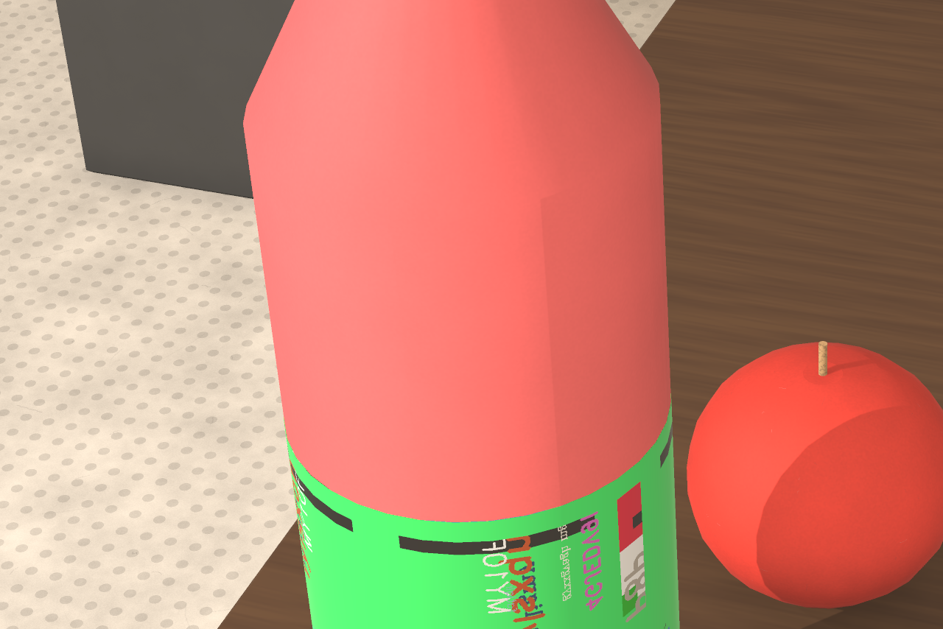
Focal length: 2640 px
In this image, the depth of the surface at (306, 616) is roughly 30.7 inches.
The range from the camera to the surface at (939, 388) is 33.5 inches.
In this image, the depth of the surface at (310, 215) is roughly 21.0 inches.
Looking through the camera, the surface at (716, 429) is about 29.3 inches away.
